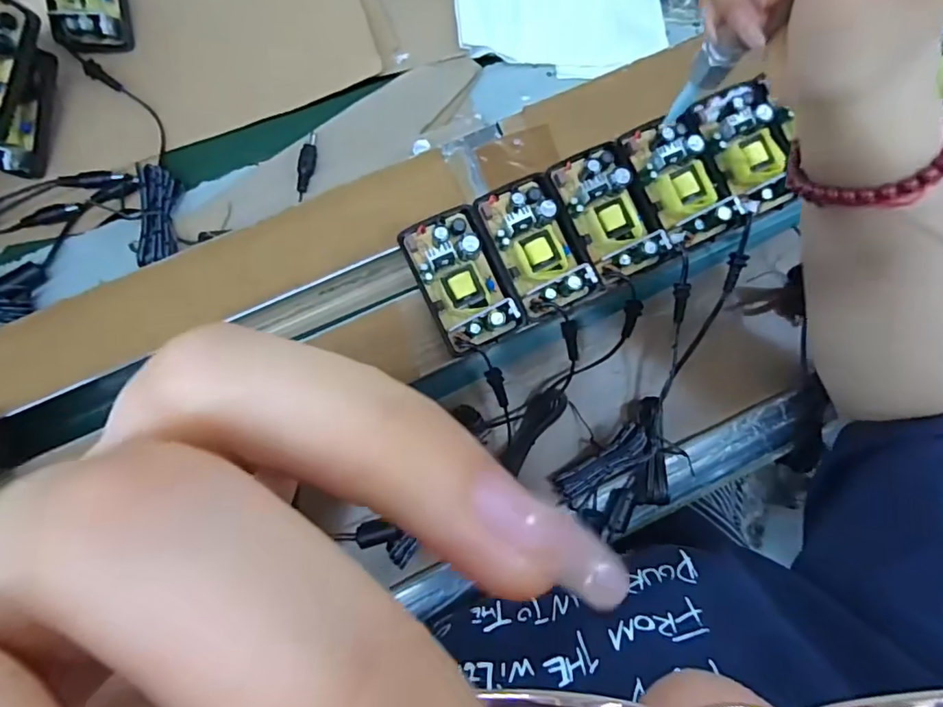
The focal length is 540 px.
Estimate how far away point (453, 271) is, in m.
0.300
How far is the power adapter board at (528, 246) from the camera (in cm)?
32.1
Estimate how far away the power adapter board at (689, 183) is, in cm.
33.0
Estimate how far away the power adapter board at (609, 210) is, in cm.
32.5
